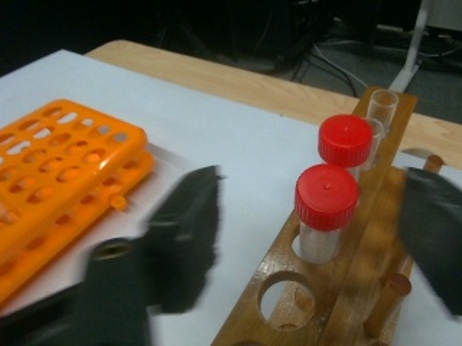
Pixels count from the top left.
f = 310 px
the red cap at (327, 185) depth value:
10 cm
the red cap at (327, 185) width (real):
2 cm
